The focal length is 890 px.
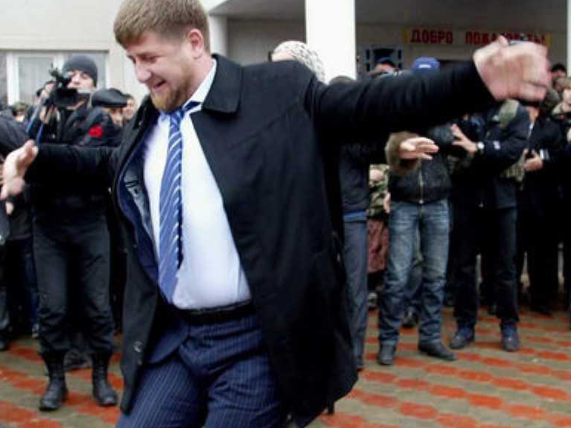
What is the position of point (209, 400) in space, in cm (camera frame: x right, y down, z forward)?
(-24, 59, 278)

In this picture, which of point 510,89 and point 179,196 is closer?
point 510,89

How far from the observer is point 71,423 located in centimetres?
541

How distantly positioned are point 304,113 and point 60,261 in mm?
3229

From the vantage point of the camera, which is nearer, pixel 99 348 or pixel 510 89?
pixel 510 89

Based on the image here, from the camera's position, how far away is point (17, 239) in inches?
293

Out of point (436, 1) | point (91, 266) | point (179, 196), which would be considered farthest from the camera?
point (436, 1)

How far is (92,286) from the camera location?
5688 mm

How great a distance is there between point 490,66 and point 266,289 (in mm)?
897

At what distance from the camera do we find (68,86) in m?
4.74

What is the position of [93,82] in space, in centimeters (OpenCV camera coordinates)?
(-123, -84, 569)

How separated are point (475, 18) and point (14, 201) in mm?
11677

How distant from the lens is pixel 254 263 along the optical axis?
260 cm

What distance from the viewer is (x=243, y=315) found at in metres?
2.73

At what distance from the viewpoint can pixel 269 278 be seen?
2.60 meters

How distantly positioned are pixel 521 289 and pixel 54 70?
6.47 metres

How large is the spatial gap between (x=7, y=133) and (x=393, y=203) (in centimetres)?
290

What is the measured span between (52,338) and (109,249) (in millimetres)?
669

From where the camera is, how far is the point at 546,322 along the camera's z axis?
8139mm

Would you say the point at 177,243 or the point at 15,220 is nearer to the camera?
the point at 177,243

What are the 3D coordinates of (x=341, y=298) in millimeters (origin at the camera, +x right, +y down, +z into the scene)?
(175, 269, 2801)

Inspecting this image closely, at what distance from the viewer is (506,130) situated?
6.64m

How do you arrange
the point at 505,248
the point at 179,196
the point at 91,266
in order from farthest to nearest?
the point at 505,248, the point at 91,266, the point at 179,196
